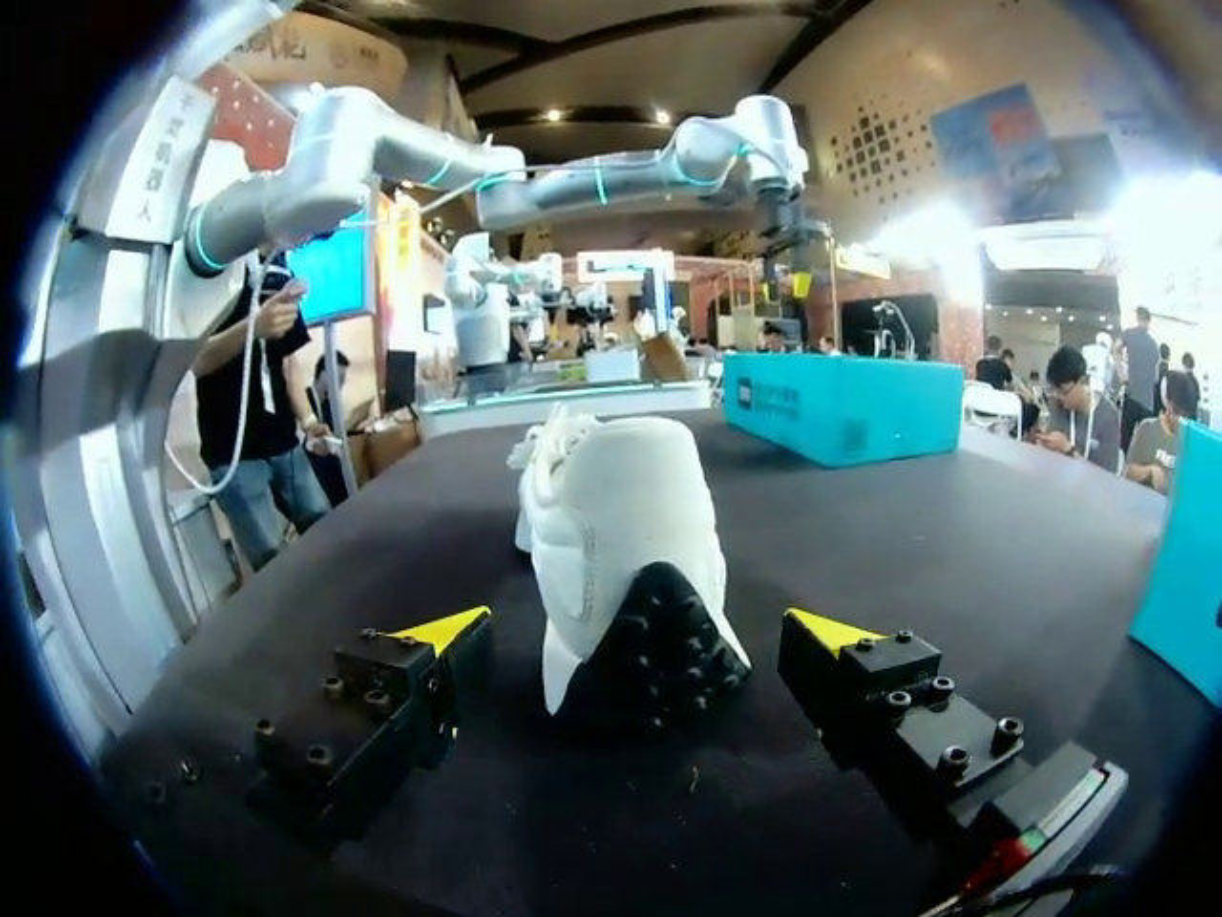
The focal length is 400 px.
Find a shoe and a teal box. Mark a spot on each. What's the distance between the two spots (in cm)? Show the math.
Shoe: at (642, 650), depth ≈ 12.4 cm
Teal box: at (846, 411), depth ≈ 45.1 cm
Difference in the image plane ≈ 29.1 cm
Depth difference = 45.1 - 12.4 = 32.7 cm
Total distance = sqrt(difference in the image plane^2 + depth difference^2) = sqrt(29.1^2 + 32.7^2) = 43.8 cm
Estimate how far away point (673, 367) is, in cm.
159.0
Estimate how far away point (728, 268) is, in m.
6.343
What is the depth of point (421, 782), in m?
0.107
